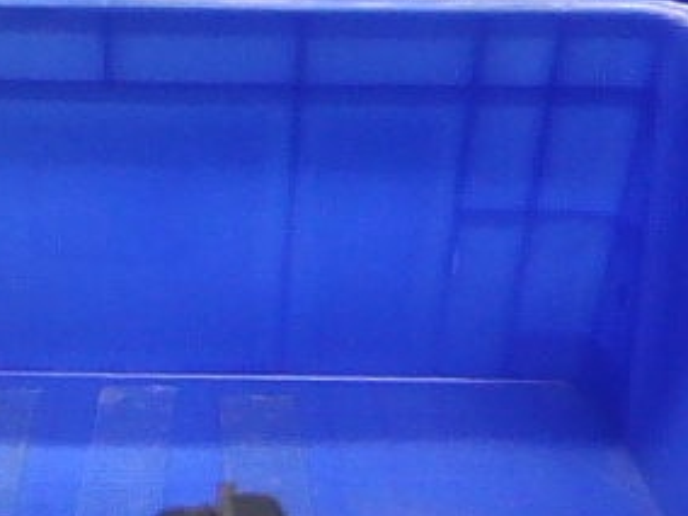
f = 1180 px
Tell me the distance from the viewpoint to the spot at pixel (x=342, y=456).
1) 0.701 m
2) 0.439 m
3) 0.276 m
2
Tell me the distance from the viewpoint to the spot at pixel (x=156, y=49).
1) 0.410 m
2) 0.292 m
1
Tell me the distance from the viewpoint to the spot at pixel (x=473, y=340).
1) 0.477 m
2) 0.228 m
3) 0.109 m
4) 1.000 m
1
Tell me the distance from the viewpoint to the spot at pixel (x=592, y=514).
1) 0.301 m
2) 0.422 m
2
